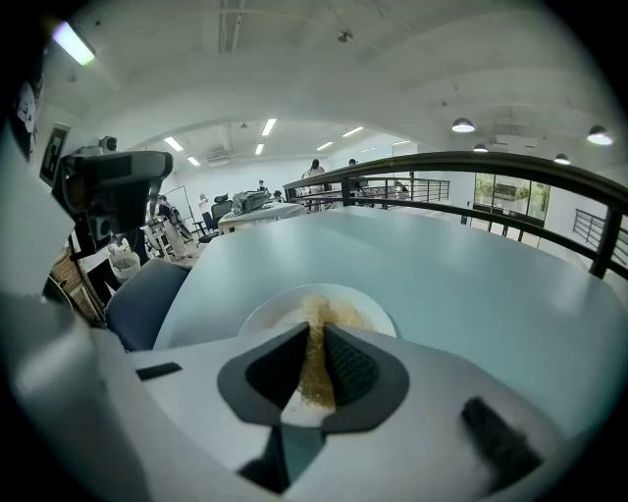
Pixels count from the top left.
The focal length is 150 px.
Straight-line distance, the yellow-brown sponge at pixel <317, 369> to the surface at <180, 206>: 483.8 centimetres.
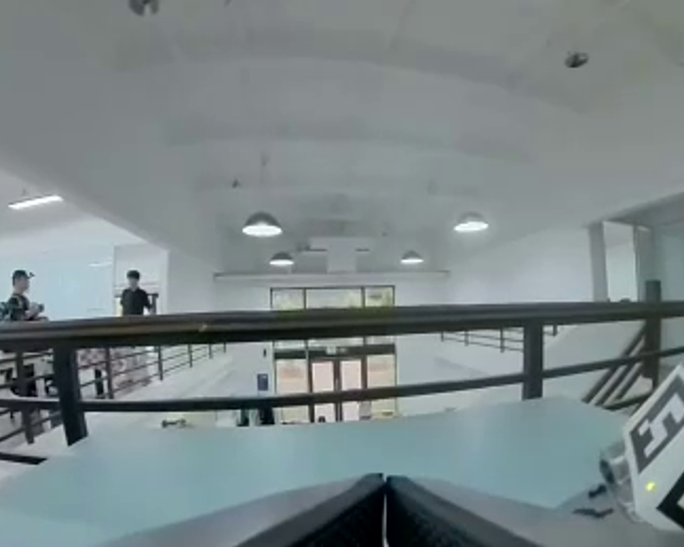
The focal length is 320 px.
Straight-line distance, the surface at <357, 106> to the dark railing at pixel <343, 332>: 375.2 centimetres.
